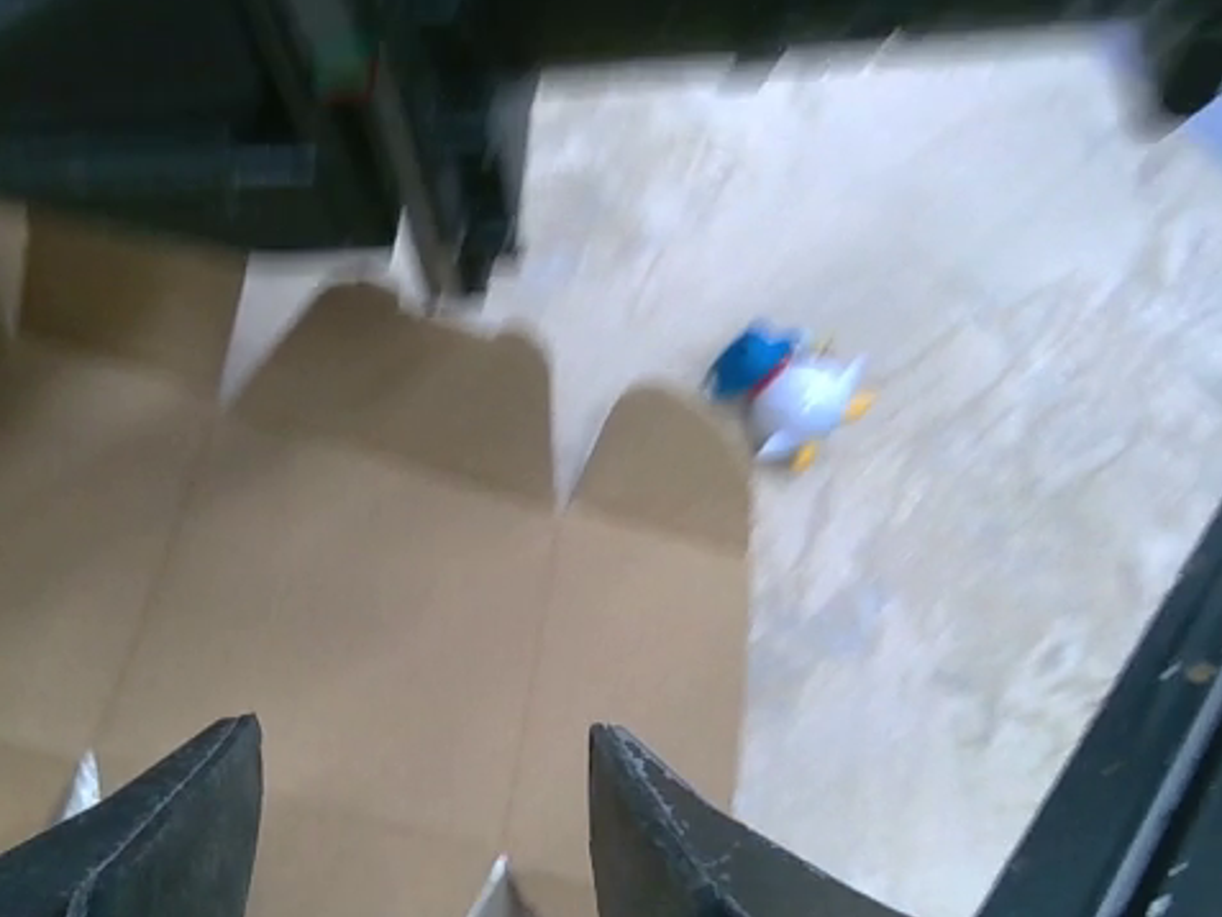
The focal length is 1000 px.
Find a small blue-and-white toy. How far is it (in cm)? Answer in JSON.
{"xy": [805, 393], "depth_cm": 30.7}
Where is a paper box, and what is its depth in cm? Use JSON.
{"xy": [129, 559], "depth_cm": 24.9}
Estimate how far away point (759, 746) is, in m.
0.278
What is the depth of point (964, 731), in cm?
30.1
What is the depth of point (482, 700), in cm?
26.0
